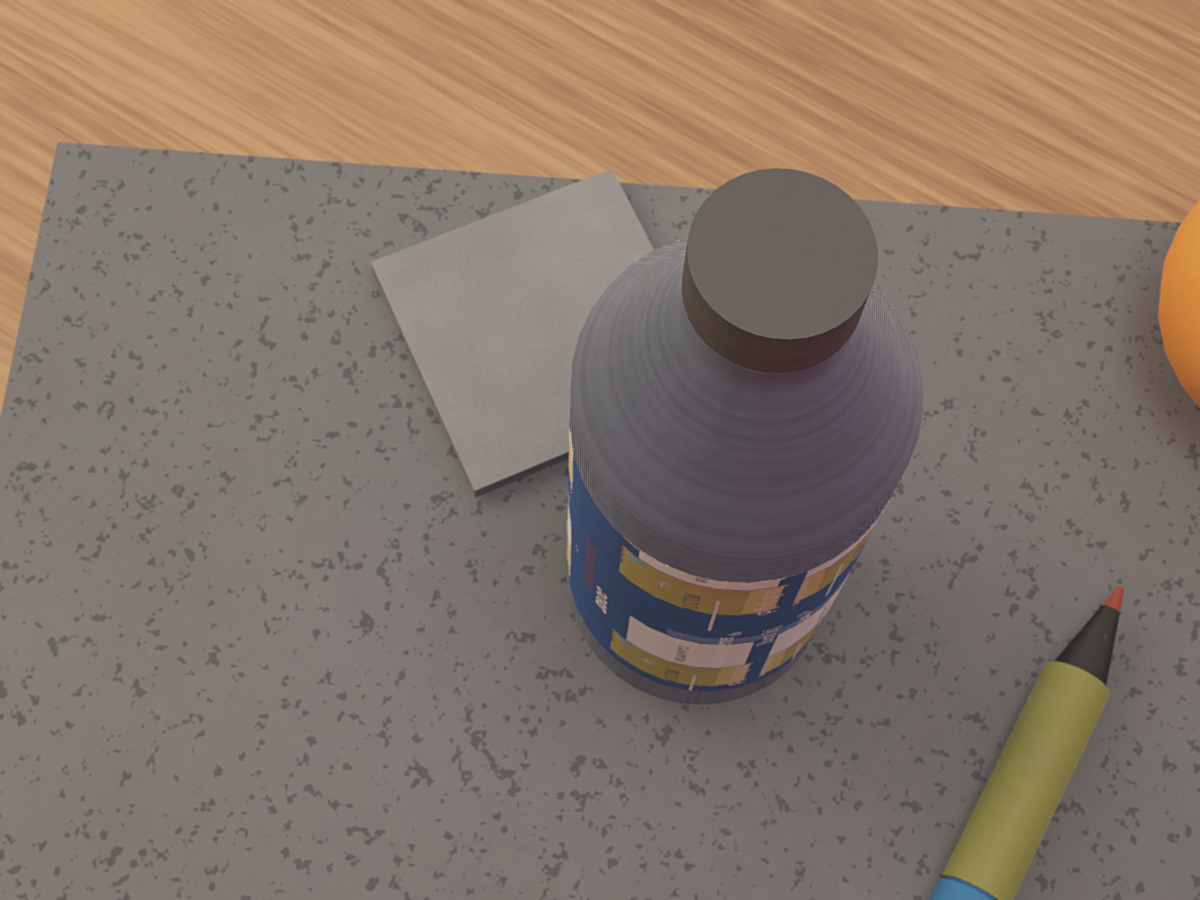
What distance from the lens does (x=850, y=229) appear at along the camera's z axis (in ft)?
0.89

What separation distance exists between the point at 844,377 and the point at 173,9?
283mm

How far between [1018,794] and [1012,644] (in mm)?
44

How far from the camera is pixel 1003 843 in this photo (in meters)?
0.40

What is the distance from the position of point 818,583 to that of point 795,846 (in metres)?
0.10

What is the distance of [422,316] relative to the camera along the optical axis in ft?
1.49

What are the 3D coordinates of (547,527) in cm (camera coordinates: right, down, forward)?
(-1.3, 2.0, 43.8)

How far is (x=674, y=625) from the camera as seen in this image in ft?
1.18

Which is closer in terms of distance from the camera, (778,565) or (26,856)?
(778,565)

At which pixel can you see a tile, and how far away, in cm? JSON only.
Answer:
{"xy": [510, 320], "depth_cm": 45.3}

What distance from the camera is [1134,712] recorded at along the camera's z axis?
0.42m

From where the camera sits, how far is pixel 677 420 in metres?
0.29

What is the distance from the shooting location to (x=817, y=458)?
0.30 m

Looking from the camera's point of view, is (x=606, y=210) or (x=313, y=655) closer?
(x=313, y=655)

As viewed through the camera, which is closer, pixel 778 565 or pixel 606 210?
pixel 778 565

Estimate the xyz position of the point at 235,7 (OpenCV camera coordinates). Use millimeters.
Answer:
(-104, -127, 492)

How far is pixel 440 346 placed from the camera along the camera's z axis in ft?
1.48

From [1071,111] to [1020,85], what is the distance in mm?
16
